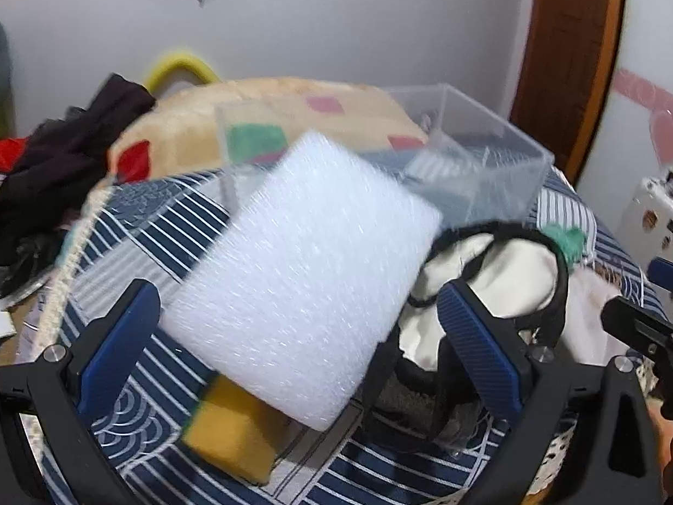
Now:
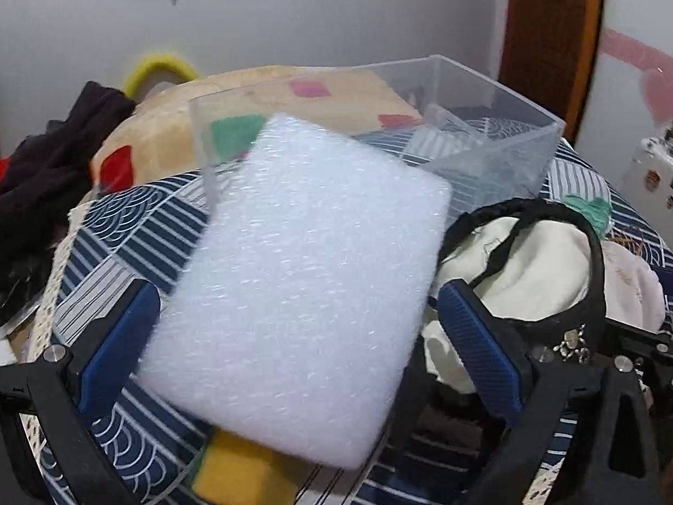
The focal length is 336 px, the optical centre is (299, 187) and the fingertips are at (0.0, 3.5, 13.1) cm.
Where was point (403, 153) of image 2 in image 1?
[405, 172]
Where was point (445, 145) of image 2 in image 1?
[444, 168]
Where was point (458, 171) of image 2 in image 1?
[454, 193]
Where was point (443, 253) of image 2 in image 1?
[426, 260]
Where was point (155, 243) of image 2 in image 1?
[172, 231]
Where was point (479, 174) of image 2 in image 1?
[473, 197]
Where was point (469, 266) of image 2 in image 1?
[446, 272]
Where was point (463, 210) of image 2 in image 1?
[448, 226]
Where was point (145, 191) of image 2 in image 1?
[163, 183]
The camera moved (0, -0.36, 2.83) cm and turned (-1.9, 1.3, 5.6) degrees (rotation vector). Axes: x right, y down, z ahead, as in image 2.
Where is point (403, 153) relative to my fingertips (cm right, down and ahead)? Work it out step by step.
Same point in image 1: (405, 172)
Lens distortion: small
With the camera's turn undone = (405, 172) rotated by (1.9, -1.3, -5.6) degrees = (394, 151)
Shift in x = 394 - 403 = -9 px, too small to triangulate
Depth ≈ 29.9 cm
Right of the camera ≈ 9.6 cm
Down from the camera ≈ -3.2 cm
Offset = (right, down, depth) - fingertips = (9.6, -3.2, 29.9) - (0.0, 3.5, 13.1) = (9.6, -6.7, 16.8) cm
If I closed now, would that point be between the fingertips? no
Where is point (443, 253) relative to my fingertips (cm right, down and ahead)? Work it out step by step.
Same point in image 1: (426, 260)
Lens distortion: too large to triangulate
Depth ≈ 14.9 cm
Right of the camera ≈ 6.9 cm
Down from the camera ≈ 3.2 cm
Offset = (right, down, depth) - fingertips = (6.9, 3.2, 14.9) - (0.0, 3.5, 13.1) = (6.9, -0.3, 1.8) cm
If I closed now, would that point be between the fingertips? no
